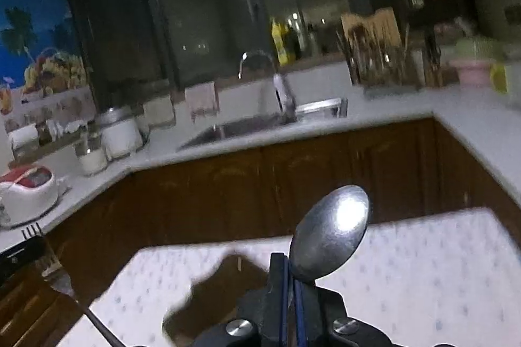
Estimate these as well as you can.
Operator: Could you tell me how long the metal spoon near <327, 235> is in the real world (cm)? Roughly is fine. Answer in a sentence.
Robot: The maximum extent of the metal spoon near <327, 235> is roughly 4cm.
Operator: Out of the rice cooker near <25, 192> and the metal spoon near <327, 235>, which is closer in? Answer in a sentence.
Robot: Between the rice cooker near <25, 192> and the metal spoon near <327, 235>, the one that comes first in depth is the metal spoon.
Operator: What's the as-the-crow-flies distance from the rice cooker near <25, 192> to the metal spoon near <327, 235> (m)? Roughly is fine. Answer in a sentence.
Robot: The actual distance between the rice cooker near <25, 192> and the metal spoon near <327, 235> is close to 1.34m.
